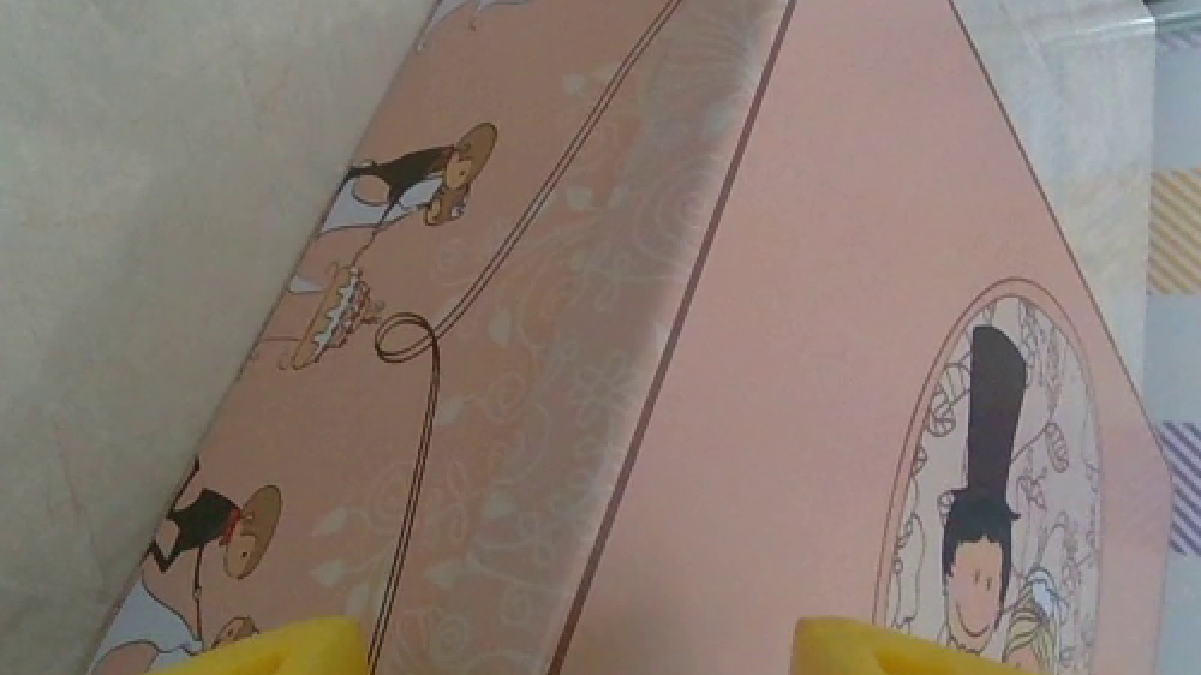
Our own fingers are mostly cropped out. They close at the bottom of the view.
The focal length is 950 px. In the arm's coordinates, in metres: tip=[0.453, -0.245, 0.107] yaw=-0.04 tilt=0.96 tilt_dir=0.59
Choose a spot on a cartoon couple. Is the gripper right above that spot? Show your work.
Cartoon couple: at (978, 524)
Going straight down, the gripper lands at: (580, 667)
Error right in the image ≈ 0.096 m
Error up in the image ≈ 0.002 m
Image right, in the arm's axes = (cos(yaw), sin(yaw)) = (cos(-0.04), sin(-0.04)) = (0.999, -0.040)
Image up, in the arm's axes = (-sin(yaw), cos(yaw)) = (0.040, 0.999)
Move = error right × image right + error up × image up = 0.096 × (0.999, -0.040) + 0.002 × (0.040, 0.999) = (0.096, -0.002) m
New position = tip + move = (0.453, -0.245) + (0.096, -0.002) = (0.549, -0.247) m
Length of the move = √(0.096² + (-0.002)²) = 0.096 m
Lined up (within 0.02 m)? 0.096 ≥ 0.02, so no
